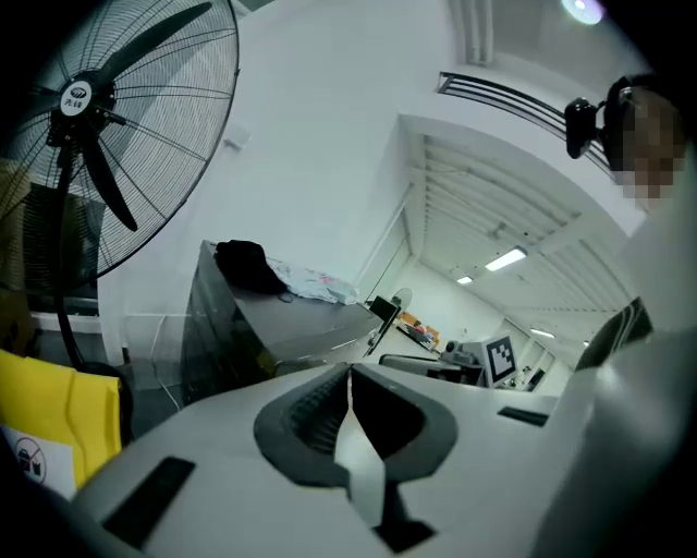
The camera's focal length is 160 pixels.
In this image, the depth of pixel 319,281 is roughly 62.6 cm.
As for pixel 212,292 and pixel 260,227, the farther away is pixel 260,227.
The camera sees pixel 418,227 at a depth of 357.3 cm.
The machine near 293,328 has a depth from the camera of 30.6 cm.
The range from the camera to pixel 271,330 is 26.2 cm.
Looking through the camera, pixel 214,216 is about 60.7 cm away.
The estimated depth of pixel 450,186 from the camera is 196.0 cm.
